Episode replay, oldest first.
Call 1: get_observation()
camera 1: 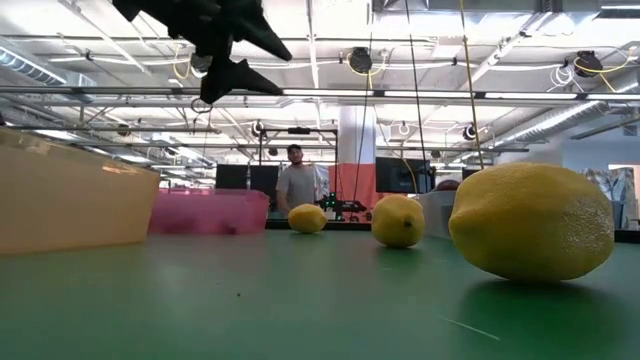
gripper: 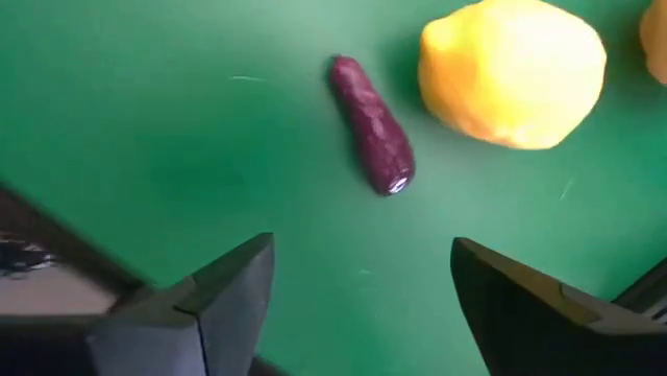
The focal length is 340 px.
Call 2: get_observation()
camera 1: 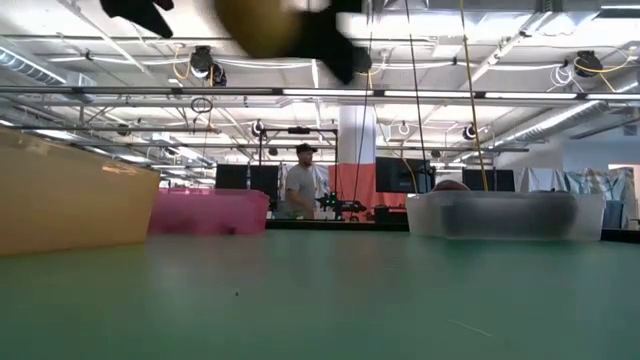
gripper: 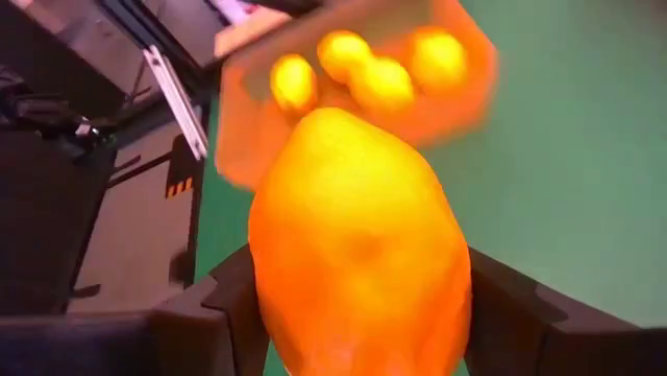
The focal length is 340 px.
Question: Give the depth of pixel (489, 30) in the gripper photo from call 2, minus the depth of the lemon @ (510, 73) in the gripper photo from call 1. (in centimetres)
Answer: 25.7

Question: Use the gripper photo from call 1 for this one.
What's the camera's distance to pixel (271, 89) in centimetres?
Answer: 13.0

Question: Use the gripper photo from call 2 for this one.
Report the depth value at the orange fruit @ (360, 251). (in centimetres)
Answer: 7.0

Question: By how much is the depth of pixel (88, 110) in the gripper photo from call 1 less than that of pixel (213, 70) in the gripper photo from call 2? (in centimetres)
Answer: 38.6

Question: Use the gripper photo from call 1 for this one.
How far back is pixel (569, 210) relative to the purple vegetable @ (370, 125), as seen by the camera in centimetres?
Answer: 5.1

